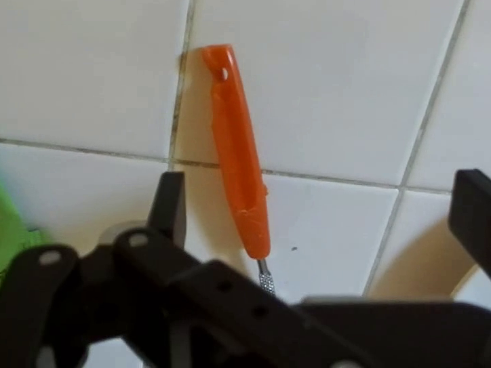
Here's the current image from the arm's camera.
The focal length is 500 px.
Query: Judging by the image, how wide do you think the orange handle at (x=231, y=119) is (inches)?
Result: 0.7 in
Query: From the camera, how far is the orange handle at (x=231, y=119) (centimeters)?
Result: 20.8 cm
